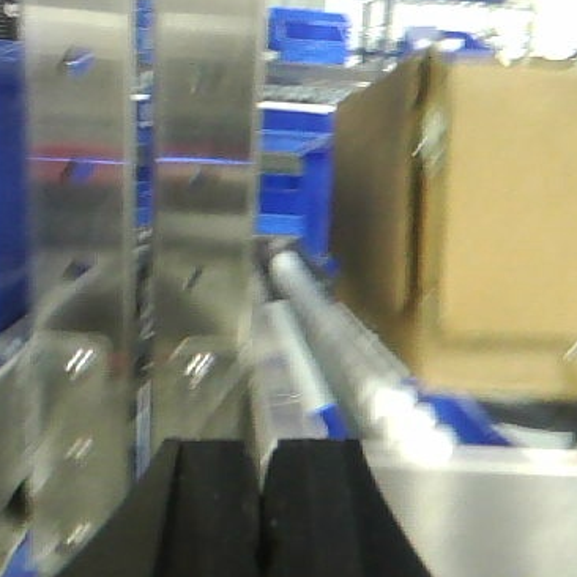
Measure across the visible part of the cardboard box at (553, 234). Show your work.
Actual size ~ 17.6 cm
Edge pixels: (547, 395), (560, 73)
Size in the image = sqrt((560 - 547)**2 + (395 - 73)**2) = 322 px
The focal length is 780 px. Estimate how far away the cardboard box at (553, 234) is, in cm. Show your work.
Distance from the camera = focal length * actual size / size in the image = 780 * 17.6 / 322 = 42.6 cm
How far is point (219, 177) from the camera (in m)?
0.365
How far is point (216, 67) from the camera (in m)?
0.356
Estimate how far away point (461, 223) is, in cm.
42.5
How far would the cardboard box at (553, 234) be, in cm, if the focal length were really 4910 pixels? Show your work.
Distance from the camera = focal length * actual size / size in the image = 4910 * 17.6 / 322 = 268.4 cm
